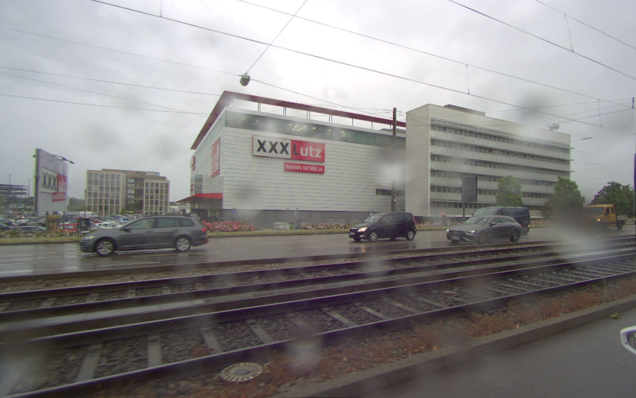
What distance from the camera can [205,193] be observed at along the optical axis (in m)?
68.4

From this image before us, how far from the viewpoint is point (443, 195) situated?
7677 centimetres

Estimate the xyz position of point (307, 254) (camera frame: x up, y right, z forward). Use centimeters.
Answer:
(-167, -41, 1066)

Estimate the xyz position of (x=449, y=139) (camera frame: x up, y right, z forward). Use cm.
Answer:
(1406, 3075, 7764)

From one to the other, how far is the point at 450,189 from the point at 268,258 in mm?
75283

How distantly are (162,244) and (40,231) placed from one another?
16814 millimetres

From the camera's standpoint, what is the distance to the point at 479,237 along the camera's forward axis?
1661 centimetres

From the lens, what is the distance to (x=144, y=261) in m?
12.5

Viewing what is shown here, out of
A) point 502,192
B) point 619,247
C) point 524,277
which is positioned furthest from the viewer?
point 502,192

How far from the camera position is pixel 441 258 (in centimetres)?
1130

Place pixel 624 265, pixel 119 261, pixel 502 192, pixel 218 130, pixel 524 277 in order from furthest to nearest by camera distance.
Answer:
1. pixel 218 130
2. pixel 502 192
3. pixel 119 261
4. pixel 624 265
5. pixel 524 277

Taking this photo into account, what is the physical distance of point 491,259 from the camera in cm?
1060

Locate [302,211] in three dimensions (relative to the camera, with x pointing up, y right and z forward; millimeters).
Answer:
(-2257, -4320, 78529)

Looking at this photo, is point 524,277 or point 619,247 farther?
point 619,247

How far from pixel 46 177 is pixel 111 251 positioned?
18.0 meters

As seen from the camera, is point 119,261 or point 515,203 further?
point 515,203

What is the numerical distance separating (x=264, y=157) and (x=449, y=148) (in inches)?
1714

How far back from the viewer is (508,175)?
152 feet

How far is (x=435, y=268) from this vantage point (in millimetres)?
9288

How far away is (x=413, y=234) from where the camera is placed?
61.6 ft

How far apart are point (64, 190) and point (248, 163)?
44.6 meters

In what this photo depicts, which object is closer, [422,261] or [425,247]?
[422,261]

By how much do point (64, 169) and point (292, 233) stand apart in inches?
856
